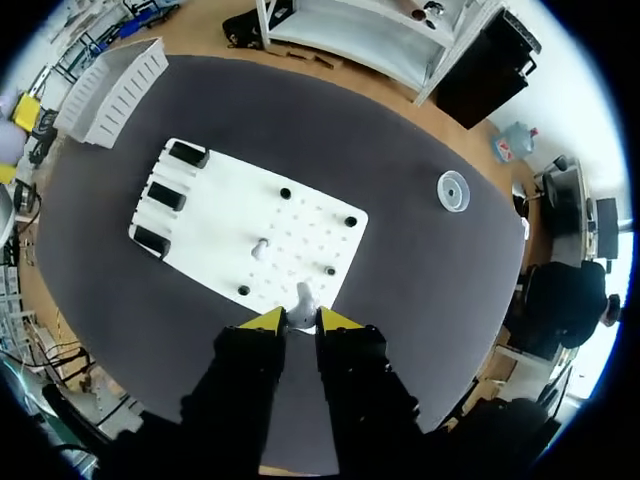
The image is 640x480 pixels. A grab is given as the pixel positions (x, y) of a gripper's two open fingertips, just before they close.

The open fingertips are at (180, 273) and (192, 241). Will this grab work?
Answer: No

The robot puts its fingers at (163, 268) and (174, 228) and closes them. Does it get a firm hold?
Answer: Yes

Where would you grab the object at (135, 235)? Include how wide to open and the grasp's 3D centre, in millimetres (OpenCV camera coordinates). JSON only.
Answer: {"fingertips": [[153, 257], [163, 226]], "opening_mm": 43, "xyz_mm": [-190, 12, 221]}

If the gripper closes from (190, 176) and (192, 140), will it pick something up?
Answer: Yes

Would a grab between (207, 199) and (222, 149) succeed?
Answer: No

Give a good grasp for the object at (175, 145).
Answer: [[185, 173], [200, 143]]

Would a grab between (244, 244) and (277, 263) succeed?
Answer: Yes

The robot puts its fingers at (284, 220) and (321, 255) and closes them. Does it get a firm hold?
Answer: No

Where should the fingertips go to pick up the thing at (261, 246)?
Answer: [[250, 241], [274, 257]]

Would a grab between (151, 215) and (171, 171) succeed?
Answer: Yes

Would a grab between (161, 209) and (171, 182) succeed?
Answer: Yes

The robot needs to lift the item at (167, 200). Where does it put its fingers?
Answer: [[165, 213], [178, 183]]

